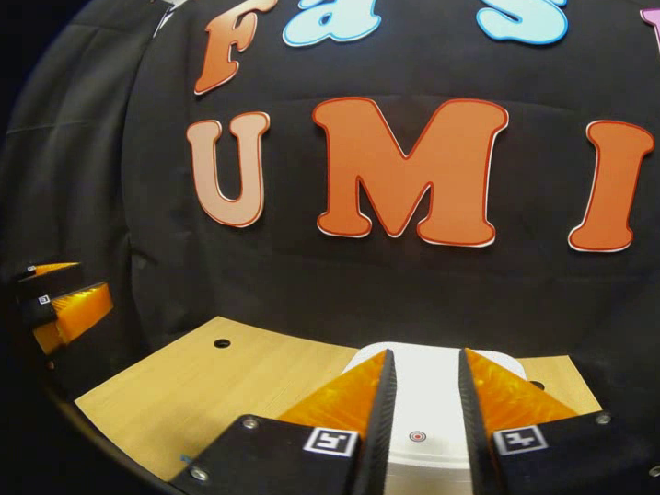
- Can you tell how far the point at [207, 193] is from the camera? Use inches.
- Roughly 30.3 inches
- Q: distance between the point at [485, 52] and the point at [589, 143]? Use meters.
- Roughly 0.294 meters
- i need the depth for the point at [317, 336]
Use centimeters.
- Roughly 78.9 centimeters
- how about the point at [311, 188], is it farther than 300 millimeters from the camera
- Yep
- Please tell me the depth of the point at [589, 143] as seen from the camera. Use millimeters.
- Roughly 362 millimeters
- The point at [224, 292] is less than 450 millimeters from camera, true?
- Nope
